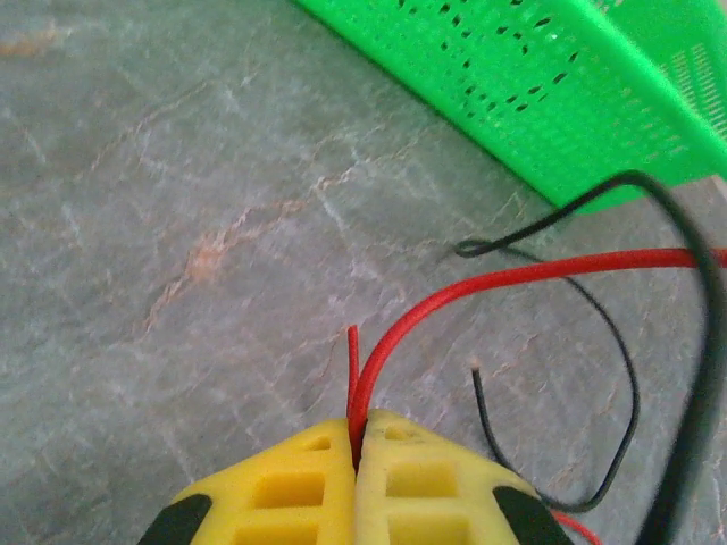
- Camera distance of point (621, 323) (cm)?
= 28.2
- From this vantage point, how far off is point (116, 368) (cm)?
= 13.3
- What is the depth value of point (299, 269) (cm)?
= 17.8
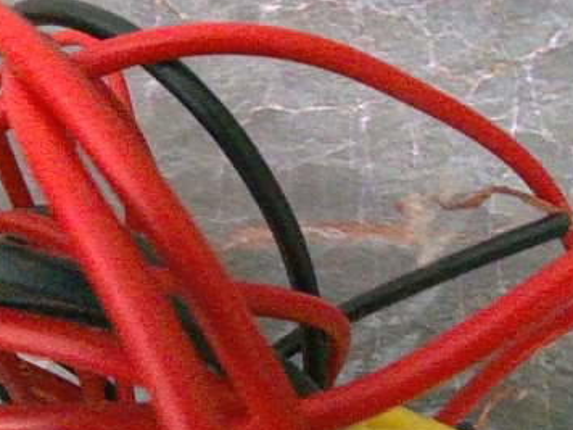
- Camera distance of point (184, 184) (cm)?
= 16.6
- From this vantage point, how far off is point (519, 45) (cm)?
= 12.9
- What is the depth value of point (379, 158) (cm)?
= 14.2
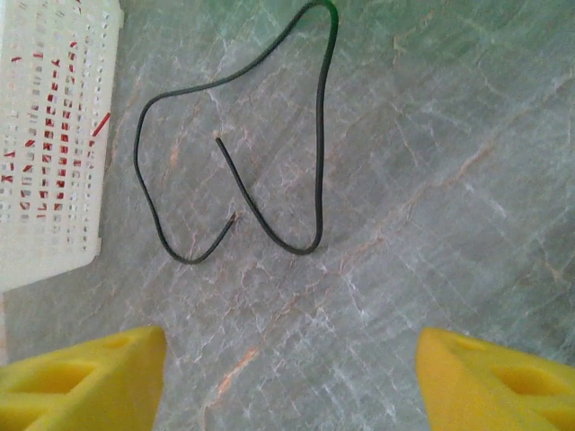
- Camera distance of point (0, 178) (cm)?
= 28.2
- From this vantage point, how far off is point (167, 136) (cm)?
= 29.7
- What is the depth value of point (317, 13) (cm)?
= 20.2
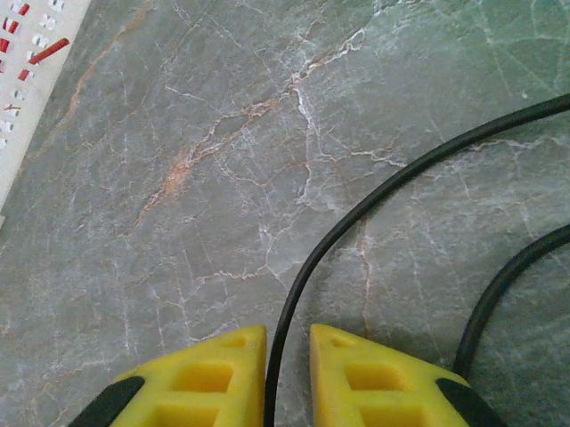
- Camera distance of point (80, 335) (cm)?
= 16.1
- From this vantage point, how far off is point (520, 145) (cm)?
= 7.9
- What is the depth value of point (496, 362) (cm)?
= 7.5
